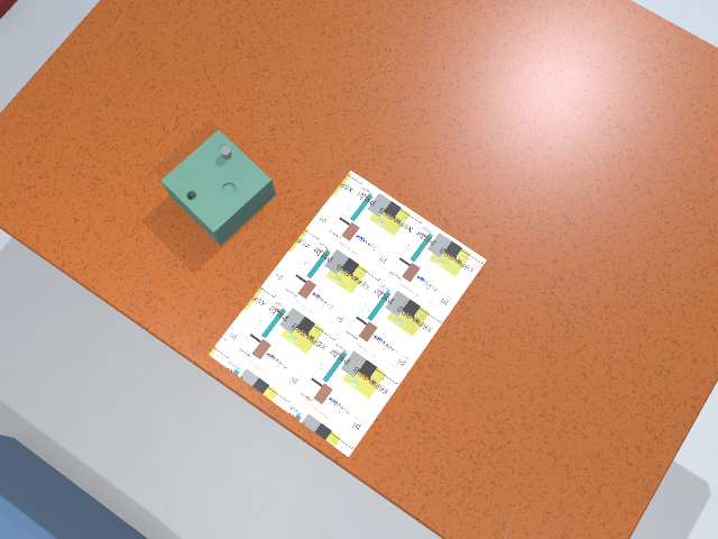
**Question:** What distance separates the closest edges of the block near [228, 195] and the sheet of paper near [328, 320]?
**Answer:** 59 mm

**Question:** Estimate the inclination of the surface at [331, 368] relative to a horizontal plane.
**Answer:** 0°

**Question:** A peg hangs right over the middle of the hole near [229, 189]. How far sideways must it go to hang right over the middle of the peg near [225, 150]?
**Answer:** 45 mm

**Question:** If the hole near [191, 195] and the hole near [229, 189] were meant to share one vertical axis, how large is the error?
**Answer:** 47 mm

